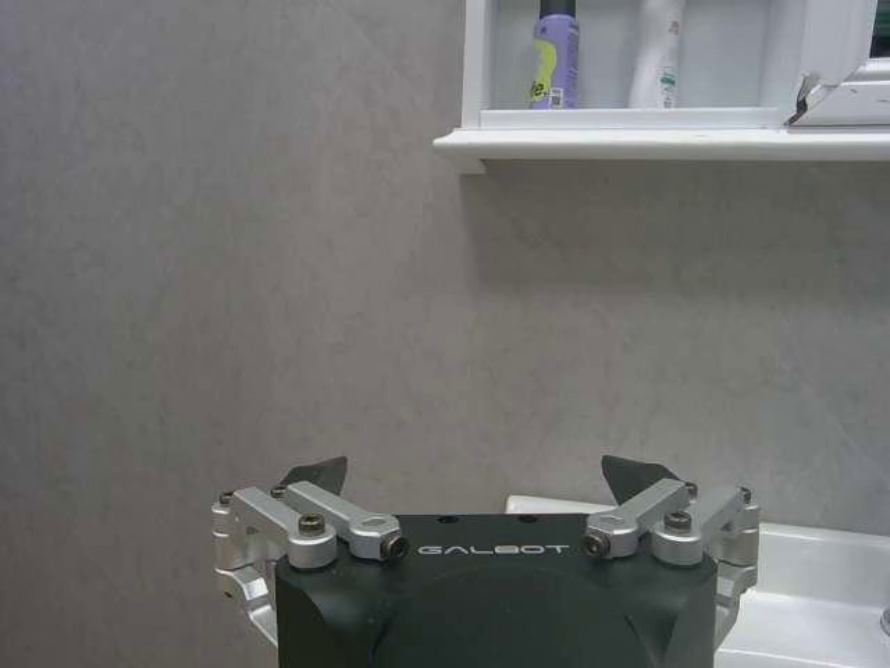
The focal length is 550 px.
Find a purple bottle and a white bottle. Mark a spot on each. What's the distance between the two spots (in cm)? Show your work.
Purple bottle: at (558, 31), depth ≈ 50.2 cm
White bottle: at (654, 91), depth ≈ 50.5 cm
Gap across the image ≈ 10.5 cm
Depth gap = 50.5 - 50.2 = 0.3 cm
Distance = √(gap across the image² + depth gap²) = √(10.5² + 0.3²) = 10.5 cm
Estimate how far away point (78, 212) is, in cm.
70.3
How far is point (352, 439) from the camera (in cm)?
67.0
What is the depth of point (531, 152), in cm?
48.1
